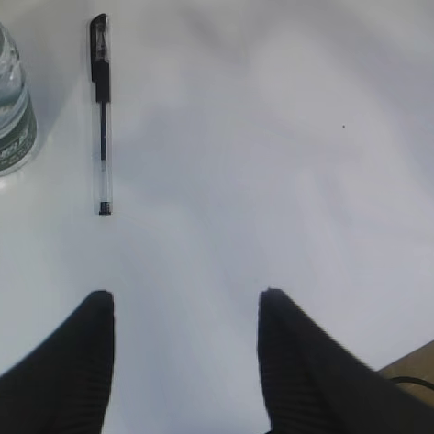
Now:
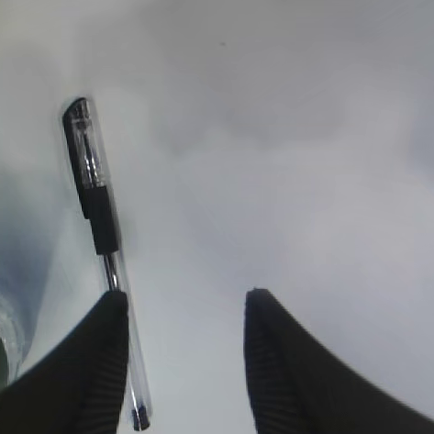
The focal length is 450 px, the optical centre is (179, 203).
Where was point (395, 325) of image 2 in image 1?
[267, 185]
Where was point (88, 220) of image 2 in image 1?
[94, 83]
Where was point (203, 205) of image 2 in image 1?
[163, 91]
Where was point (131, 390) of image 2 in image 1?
[98, 192]
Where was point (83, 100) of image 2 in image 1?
[105, 15]
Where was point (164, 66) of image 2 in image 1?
[152, 13]
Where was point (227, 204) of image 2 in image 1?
[177, 94]
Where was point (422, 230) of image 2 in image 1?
[285, 133]
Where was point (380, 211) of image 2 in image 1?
[262, 118]
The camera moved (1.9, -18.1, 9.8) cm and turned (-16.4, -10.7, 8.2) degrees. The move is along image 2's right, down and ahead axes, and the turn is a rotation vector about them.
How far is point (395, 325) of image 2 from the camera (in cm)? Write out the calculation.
In image 1: (267, 185)
Lens distortion: small
Corrected for the turn = (267, 185) rotated by (16.4, 10.7, -8.2) degrees = (353, 25)
Disparity in y = 25 - 325 = -300 px
Pixels from centre = 25 - 203 = -178 px
Depth = (focal length * move down - pixels from centre * move ahead) / disparity = (450 * (-18.1) - (-178) * 9.8) / (-300) = (-8145 - (-1744.4)) / (-300) = -6400.6 / (-300) = 21.3 cm
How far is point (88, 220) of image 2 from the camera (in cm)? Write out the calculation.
In image 1: (94, 83)
Lens distortion: small
Corrected for the turn = (94, 83) rotated by (16.4, 10.7, -8.2) degrees = (146, -57)
Disparity in y = -57 - 220 = -277 px
Pixels from centre = -57 - 203 = -260 px
Depth = (focal length * move down - pixels from centre * move ahead) / disparity = (450 * (-18.1) - (-260) * 9.8) / (-277) = (-8145 - (-2548)) / (-277) = -5597 / (-277) = 20.2 cm
